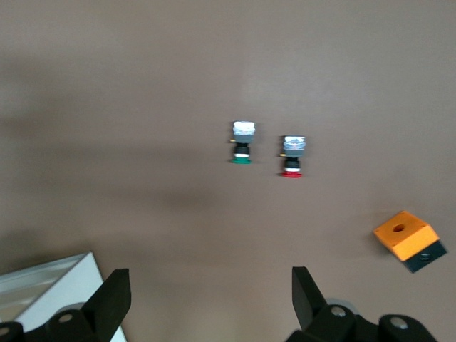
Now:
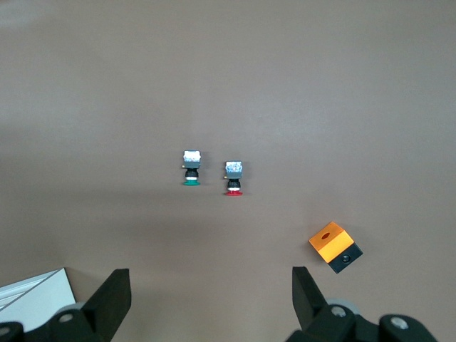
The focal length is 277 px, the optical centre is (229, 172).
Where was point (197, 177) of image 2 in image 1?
[248, 154]
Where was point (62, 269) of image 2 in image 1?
[90, 253]
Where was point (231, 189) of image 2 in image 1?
[288, 170]
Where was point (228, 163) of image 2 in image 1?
[287, 138]
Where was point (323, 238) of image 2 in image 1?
[395, 230]
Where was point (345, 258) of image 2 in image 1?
[425, 256]
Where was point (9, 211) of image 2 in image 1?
[28, 187]
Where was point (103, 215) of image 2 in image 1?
[135, 195]
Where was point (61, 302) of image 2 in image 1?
[91, 289]
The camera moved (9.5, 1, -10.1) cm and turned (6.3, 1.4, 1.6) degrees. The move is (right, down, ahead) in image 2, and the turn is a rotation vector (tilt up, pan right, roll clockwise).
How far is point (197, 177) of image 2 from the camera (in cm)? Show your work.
Match in image 1: (248, 154)
Lens distortion: small
With the camera's turn undone = (248, 154) rotated by (-6.3, -1.4, -1.6) degrees = (241, 184)
Disparity in x = 241 - 197 = 44 px
Pixels from centre = 241 - 229 = 12 px
Depth = (focal length × move right - pixels from centre × move ahead) / disparity = (277 × 9.5 - 12 × (-10.1)) / 44 = (2631.5 - (-121.2)) / 44 = 2752.7 / 44 = 62.6 cm
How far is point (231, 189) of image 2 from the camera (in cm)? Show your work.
Match in image 1: (288, 170)
Lens distortion: small
With the camera's turn undone = (288, 170) rotated by (-6.3, -1.4, -1.6) degrees = (282, 199)
Disparity in x = 282 - 231 = 51 px
Pixels from centre = 282 - 229 = 53 px
Depth = (focal length × move right - pixels from centre × move ahead) / disparity = (277 × 9.5 - 53 × (-10.1)) / 51 = (2631.5 - (-535.3)) / 51 = 3166.8 / 51 = 62.1 cm
